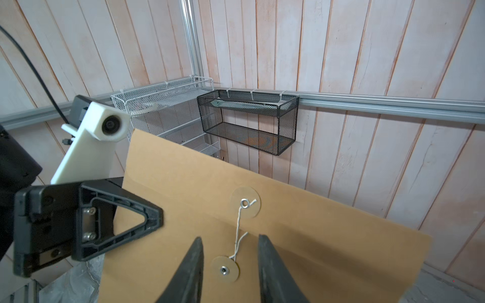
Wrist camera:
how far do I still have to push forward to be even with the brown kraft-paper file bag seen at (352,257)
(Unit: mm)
7
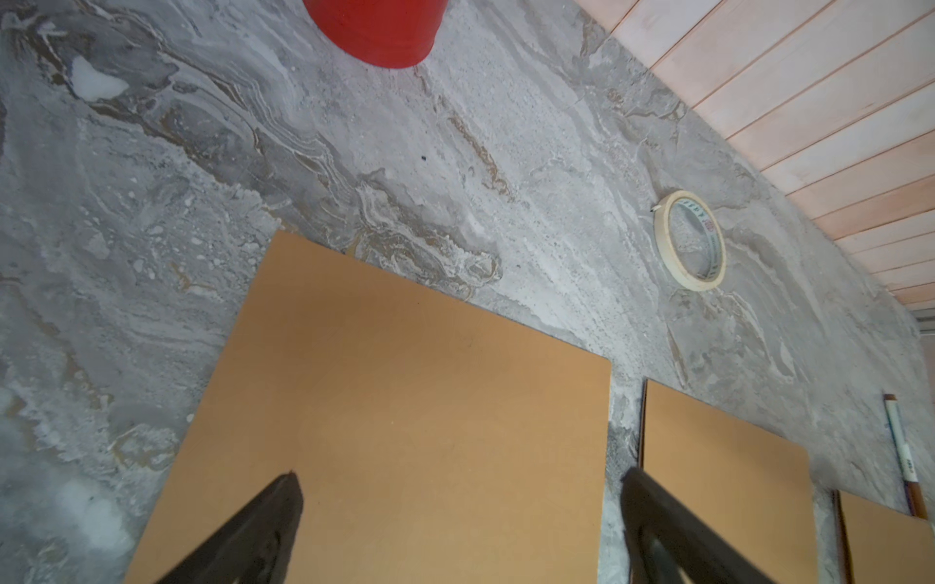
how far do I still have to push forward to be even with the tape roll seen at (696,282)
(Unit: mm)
208
